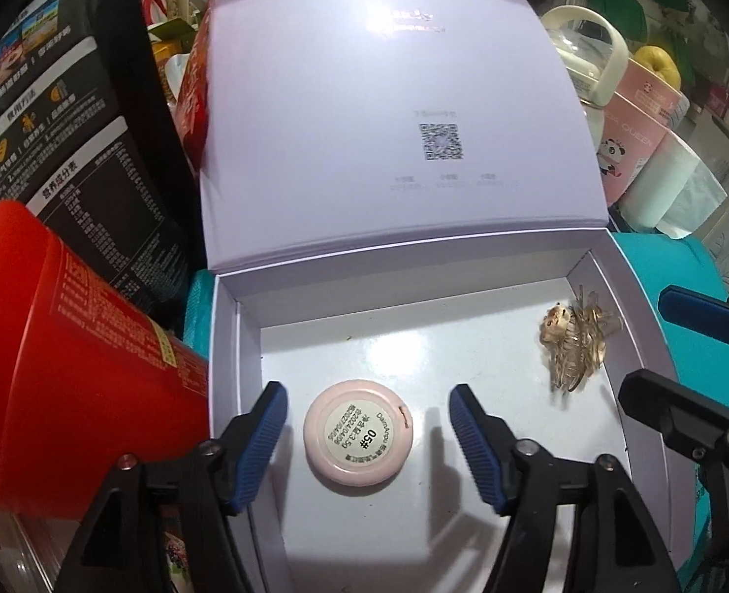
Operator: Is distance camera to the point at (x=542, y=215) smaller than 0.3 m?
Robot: yes
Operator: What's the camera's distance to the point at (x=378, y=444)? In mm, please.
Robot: about 118 mm
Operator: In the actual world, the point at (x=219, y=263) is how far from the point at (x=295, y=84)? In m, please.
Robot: about 0.090 m
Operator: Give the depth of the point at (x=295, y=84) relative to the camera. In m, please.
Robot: about 0.114 m
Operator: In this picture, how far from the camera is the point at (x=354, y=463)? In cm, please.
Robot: about 11.4 cm
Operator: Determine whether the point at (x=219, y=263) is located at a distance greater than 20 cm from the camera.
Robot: no
